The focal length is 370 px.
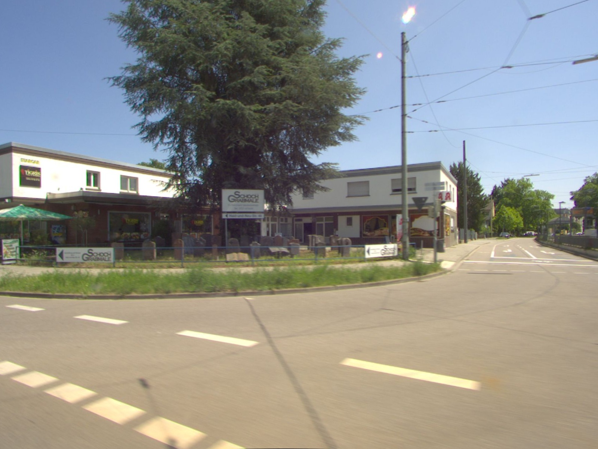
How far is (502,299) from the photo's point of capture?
9.20 metres

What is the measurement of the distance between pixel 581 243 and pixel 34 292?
3773 cm

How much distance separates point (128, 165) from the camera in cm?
2952

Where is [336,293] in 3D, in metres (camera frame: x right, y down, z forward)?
(1.07, 1.89, 10.58)

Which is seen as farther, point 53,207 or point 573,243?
point 573,243

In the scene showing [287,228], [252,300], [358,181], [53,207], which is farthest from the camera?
[287,228]

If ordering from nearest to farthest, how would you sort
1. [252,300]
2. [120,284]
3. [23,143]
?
[252,300], [120,284], [23,143]

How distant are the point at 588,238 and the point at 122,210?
114 feet

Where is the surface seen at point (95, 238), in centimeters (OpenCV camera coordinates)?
(-1372, 91, 2404)

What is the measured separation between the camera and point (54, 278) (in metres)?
10.9

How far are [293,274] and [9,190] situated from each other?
71.7 ft

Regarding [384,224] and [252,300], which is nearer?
[252,300]

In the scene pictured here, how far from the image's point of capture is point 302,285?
35.8 ft

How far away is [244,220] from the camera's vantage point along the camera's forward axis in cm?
2265

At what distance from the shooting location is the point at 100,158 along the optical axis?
27.4 metres

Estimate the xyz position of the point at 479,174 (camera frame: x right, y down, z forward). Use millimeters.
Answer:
(35716, -9488, 74823)

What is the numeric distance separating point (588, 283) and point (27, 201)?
2897 cm

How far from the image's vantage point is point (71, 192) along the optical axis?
74.4 ft

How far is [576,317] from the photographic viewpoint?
709cm

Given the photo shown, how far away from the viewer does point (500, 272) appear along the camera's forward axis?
15949 mm

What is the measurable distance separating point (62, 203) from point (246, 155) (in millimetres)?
13672

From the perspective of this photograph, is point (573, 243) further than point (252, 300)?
Yes

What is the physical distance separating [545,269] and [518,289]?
799 centimetres
